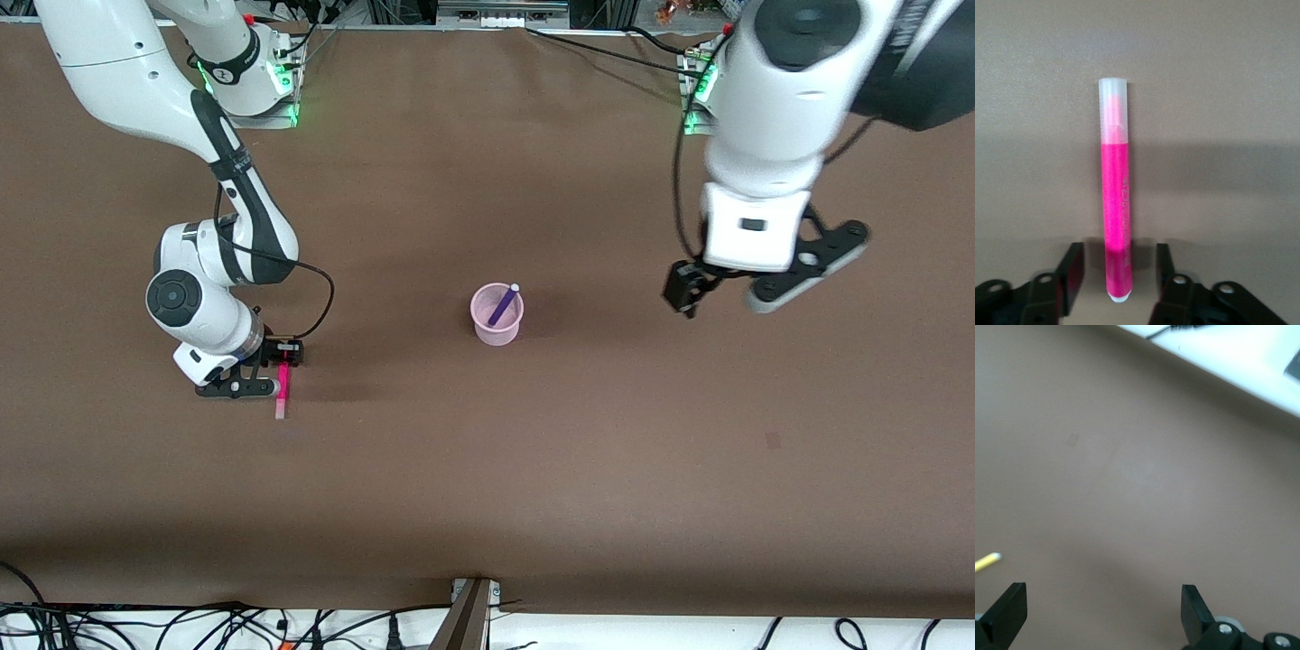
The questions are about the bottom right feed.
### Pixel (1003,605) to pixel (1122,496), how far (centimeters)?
It's about 44.1 centimeters.

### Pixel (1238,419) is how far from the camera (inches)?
It's roughly 22.4 inches from the lens.

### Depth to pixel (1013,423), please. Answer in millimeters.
Roughly 575 millimeters.

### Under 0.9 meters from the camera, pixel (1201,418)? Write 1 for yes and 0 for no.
1

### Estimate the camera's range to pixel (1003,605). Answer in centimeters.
Estimated at 11.9 centimeters.

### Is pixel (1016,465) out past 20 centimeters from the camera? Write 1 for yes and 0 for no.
1

